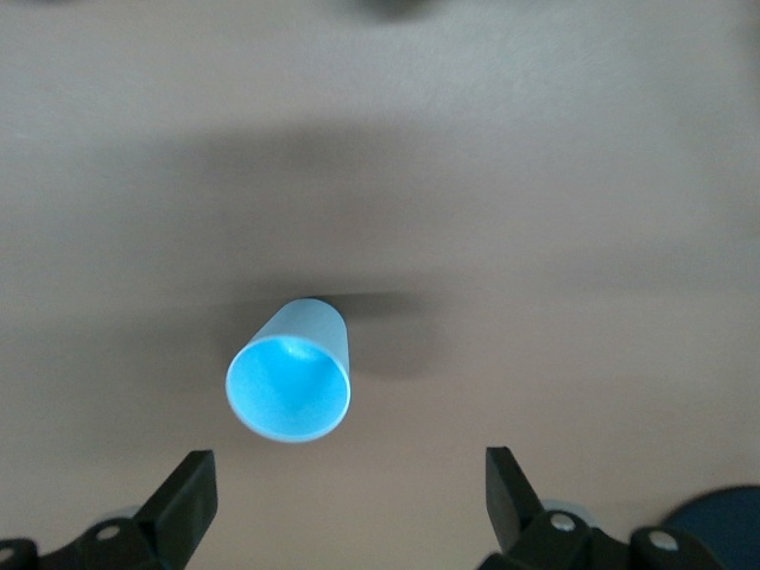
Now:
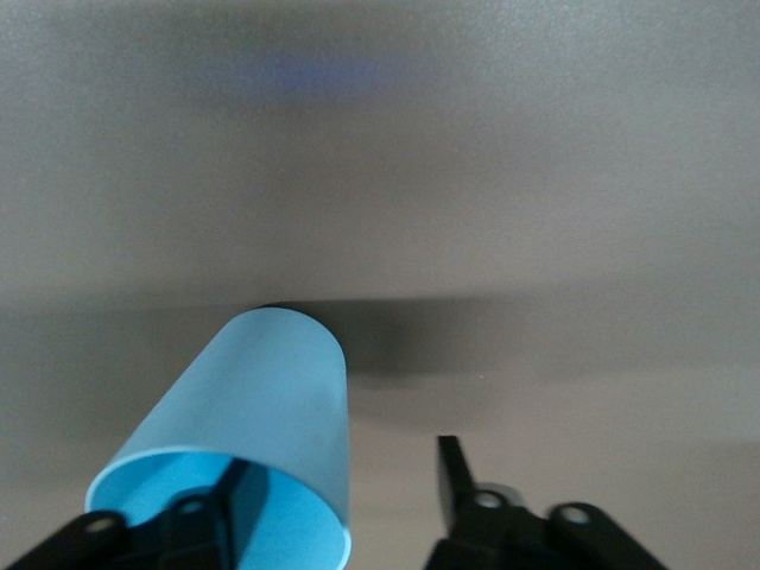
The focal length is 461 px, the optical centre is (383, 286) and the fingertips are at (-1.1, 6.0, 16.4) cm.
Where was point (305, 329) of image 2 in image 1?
[325, 307]
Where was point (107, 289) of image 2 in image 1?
[216, 290]
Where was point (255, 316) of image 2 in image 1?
[298, 302]
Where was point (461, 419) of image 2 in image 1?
[417, 370]
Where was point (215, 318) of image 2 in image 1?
[275, 306]
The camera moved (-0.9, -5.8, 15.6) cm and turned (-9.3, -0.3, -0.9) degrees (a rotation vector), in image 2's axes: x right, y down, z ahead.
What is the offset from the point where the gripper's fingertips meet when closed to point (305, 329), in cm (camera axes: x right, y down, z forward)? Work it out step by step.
Match in image 1: (325, 307)
Lens distortion: small
Without the rotation = (325, 307) rotated by (9.3, 0.3, 0.9) degrees = (327, 231)
Shift in y = 231 - 329 = -98 px
Pixels from centre = 231 - 286 = -55 px
Depth = (focal length · move down - pixels from centre · move ahead) / shift = (461 · (-5.8) - (-55) · 15.6) / (-98) = (-2673.8 - (-858)) / (-98) = -1815.8 / (-98) = 18.5 cm
Right of the camera = (x - centre x) · depth / focal length = (305 - 383) · 18.5 / 461 = -3.1 cm
Down from the camera = (y - centre y) · depth / focal length = (329 - 286) · 18.5 / 461 = 1.7 cm
Offset = (right, down, depth) - fingertips = (-3.1, 1.7, 18.5) - (-1.1, 6.0, 16.4) = (-2.0, -4.3, 2.1) cm
Between the fingers? no
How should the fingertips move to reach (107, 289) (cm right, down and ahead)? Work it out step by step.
Match in image 1: (216, 290)
Lens distortion: small
Without the rotation = (216, 290) rotated by (9.3, 0.3, 0.9) degrees = (217, 212)
Shift in x = 217 - 107 = 110 px
Pixels from centre = 217 - 383 = -166 px
Depth = (focal length · move right - pixels from centre · move ahead) / shift = (461 · (-0.9) - (-166) · 15.6) / 110 = (-414.9 - (-2589.6)) / 110 = 2174.7 / 110 = 19.8 cm
Right of the camera = (x - centre x) · depth / focal length = (107 - 383) · 19.8 / 461 = -11.9 cm
Down from the camera = (y - centre y) · depth / focal length = (289 - 286) · 19.8 / 461 = 0.1 cm
Offset = (right, down, depth) - fingertips = (-11.9, 0.1, 19.8) - (-1.1, 6.0, 16.4) = (-10.8, -5.9, 3.4) cm
Between the fingers? no
